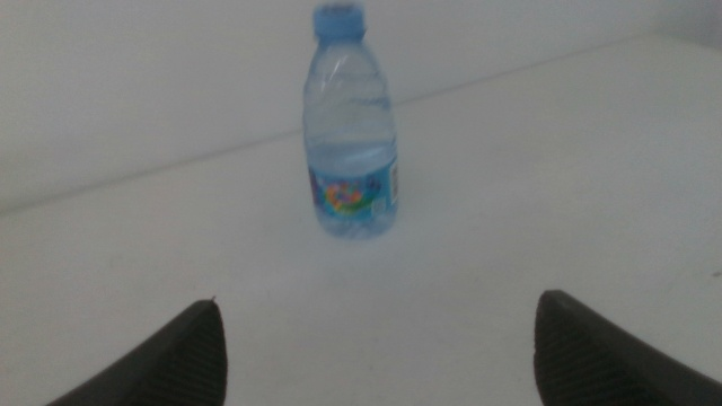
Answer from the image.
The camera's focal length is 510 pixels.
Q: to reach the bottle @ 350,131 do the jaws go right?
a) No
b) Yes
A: a
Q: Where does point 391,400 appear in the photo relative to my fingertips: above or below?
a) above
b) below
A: b
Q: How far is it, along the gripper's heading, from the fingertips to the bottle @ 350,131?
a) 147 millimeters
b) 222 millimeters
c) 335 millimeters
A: b
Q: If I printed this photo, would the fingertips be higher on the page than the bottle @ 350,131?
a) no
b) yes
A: a
